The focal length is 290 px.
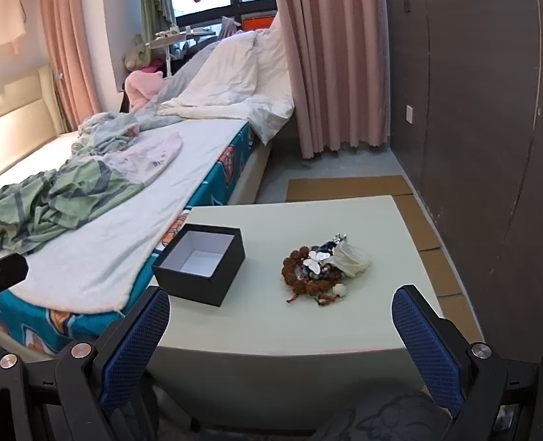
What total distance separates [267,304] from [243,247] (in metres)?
0.116

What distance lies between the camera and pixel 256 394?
389 mm

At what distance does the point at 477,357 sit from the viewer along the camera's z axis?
62 millimetres

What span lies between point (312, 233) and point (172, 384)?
36.7cm

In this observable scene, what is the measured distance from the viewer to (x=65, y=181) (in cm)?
71.2

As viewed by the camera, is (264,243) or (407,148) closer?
(264,243)

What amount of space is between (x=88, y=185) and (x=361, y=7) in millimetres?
1738

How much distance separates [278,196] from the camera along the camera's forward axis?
1580 millimetres

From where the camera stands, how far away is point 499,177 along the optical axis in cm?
62.9

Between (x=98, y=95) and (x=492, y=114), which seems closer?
(x=492, y=114)

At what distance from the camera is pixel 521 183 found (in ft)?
1.725

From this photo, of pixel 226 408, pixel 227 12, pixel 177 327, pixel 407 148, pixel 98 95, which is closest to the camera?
pixel 177 327

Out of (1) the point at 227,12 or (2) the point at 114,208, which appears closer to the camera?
(2) the point at 114,208

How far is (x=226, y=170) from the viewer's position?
95.8 cm

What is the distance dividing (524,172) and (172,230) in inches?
33.11

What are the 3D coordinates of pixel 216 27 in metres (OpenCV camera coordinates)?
(-0.546, -1.871, 2.378)

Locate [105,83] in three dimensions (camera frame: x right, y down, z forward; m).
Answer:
(-1.389, -1.112, 1.952)

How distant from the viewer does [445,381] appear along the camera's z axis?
6.4 cm

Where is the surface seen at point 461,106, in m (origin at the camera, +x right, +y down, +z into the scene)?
(0.661, -0.390, 0.811)

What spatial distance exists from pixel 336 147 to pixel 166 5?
1.970m

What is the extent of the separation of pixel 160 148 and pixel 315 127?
104.1 cm

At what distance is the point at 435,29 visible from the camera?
0.868m

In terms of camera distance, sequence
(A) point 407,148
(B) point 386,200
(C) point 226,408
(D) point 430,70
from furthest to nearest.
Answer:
(A) point 407,148
(D) point 430,70
(B) point 386,200
(C) point 226,408
